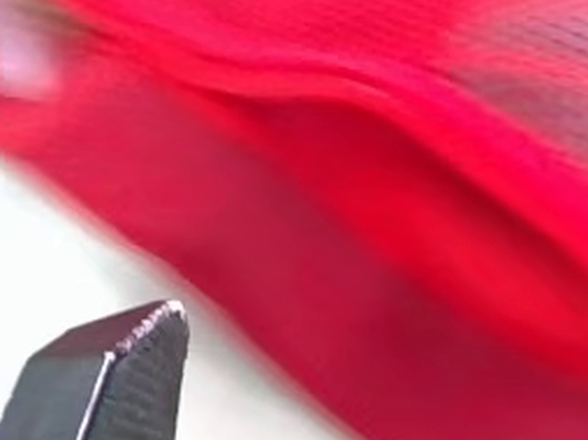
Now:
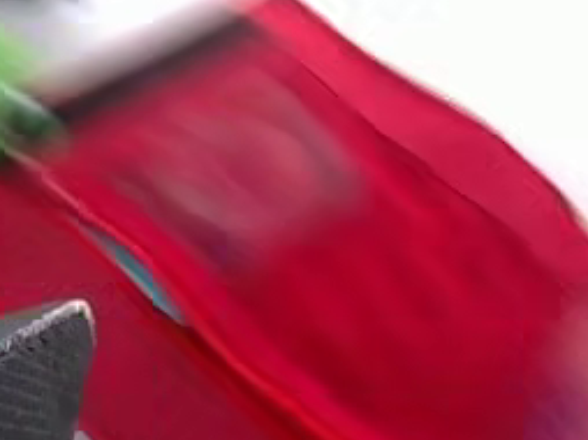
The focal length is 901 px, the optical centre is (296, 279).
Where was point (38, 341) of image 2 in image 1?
on the gripper
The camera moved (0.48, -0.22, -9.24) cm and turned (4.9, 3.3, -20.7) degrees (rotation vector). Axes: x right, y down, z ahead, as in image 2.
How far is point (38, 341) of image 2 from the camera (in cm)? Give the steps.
Match in image 1: it moves with the camera, so can't triangulate
Depth ≈ 8.6 cm
